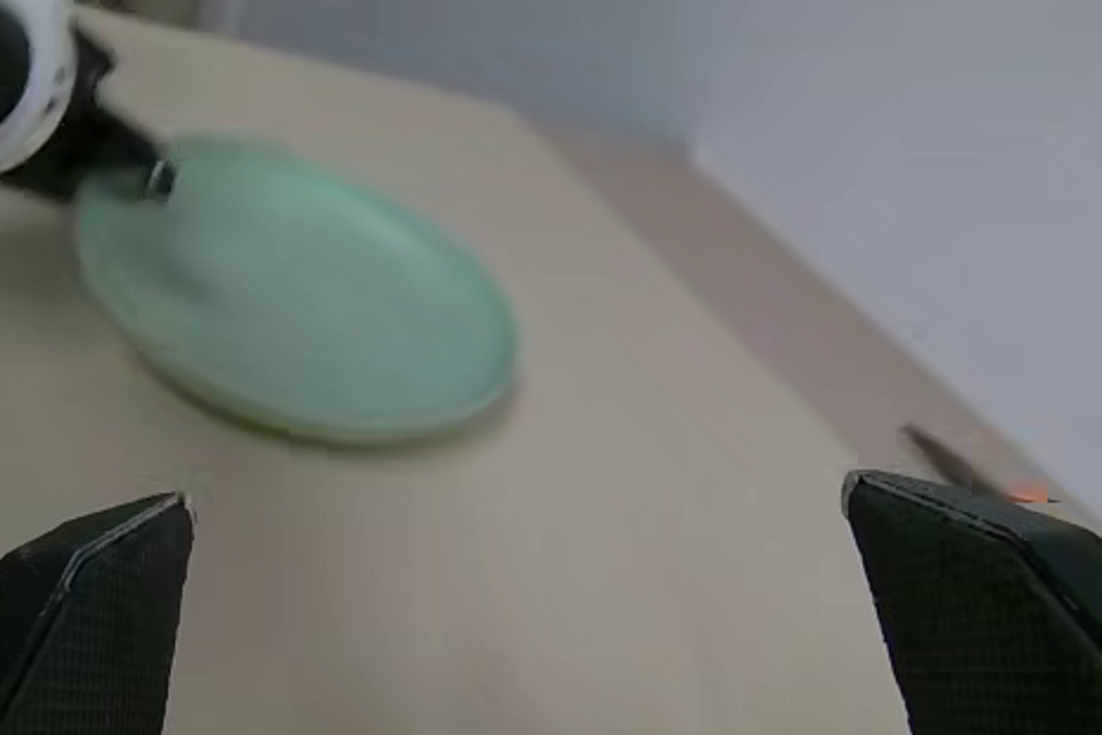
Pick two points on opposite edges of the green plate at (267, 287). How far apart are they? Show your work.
Real span: about 19.4 cm
Endpoints: (82, 200), (500, 396)
Span in the image = sqrt((500 - 82)^2 + (396 - 200)^2) = 462 px
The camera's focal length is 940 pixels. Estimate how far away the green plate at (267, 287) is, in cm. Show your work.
Depth = focal length * real span / span in the image = 940 * 19.4 / 462 = 39.5 cm
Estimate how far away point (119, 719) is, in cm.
7.9
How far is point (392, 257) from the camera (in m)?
0.488
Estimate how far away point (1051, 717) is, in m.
0.069
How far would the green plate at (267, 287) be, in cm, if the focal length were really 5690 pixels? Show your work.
Depth = focal length * real span / span in the image = 5690 * 19.4 / 462 = 238.9 cm
